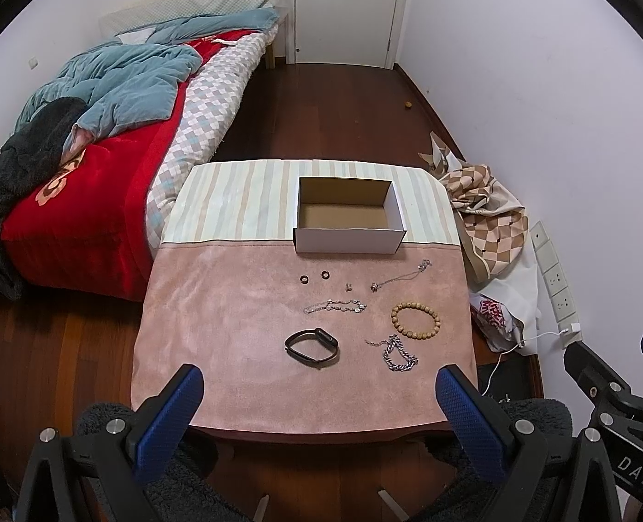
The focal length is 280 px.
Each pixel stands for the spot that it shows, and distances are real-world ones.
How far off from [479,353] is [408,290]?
59.9 centimetres

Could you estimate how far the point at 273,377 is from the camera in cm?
37.7

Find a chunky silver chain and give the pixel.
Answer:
(396, 359)

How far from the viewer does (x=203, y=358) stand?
38.3cm

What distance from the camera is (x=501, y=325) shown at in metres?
0.721

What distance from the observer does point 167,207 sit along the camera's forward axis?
53.0 centimetres

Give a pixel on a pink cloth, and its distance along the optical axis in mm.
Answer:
(223, 320), 417 mm

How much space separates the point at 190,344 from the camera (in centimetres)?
39.2

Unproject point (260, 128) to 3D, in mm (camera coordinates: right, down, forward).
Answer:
(-330, -735, 1417)

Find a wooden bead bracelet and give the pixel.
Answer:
(415,320)

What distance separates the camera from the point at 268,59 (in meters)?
1.862

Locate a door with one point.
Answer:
(343, 12)

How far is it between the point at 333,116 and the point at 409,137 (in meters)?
0.458

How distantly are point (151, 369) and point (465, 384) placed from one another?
44.2 cm

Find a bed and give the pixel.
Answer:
[85,155]

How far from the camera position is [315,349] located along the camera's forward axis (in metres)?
0.403

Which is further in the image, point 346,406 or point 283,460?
point 283,460

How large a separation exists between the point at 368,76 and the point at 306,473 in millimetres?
2488

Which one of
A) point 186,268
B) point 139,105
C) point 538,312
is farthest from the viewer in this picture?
point 538,312

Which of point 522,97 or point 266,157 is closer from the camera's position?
point 522,97

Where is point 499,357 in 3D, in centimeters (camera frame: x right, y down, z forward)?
(62.1, 32.0, 79.5)

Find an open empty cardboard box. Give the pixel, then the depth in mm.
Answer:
(348, 214), 536 mm

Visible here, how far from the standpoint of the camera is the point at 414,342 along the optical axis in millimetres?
415
